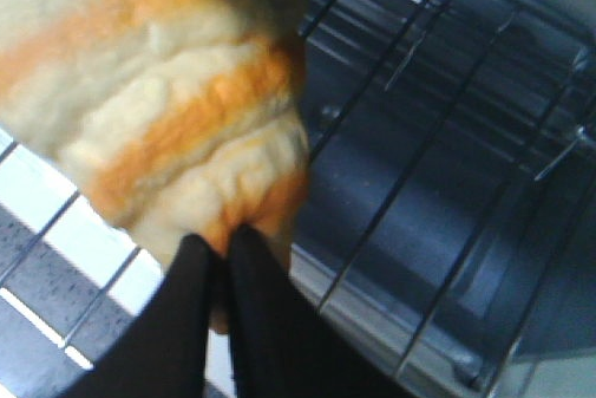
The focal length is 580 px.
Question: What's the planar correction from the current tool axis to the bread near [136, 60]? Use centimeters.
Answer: left: 1.8 centimeters and up: 4.1 centimeters

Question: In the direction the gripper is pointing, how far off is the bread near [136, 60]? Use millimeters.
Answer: 14 millimeters

